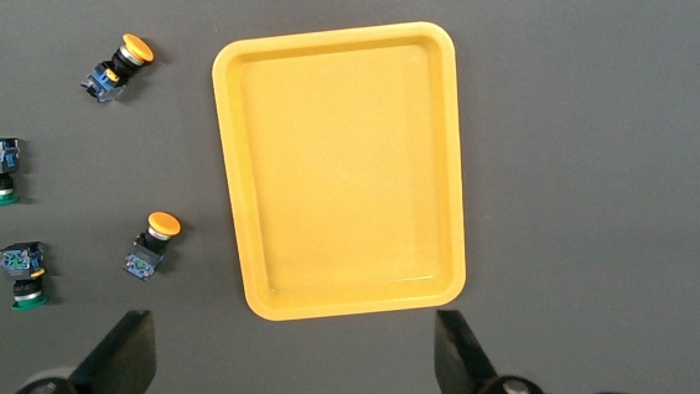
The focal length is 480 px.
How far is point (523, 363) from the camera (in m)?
0.622
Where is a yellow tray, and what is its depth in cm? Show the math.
Pixel: (338, 170)
Edges: (330, 31), (357, 314)
Span in pixels = sqrt((357 - 330)^2 + (314 - 31)^2) = 284 px
Physical span ≈ 33.3 cm
Distance from the camera = focal length * physical span / span in pixels = 480 * 33.3 / 284 = 56.3 cm
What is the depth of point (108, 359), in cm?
12.0
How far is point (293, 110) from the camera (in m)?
0.557
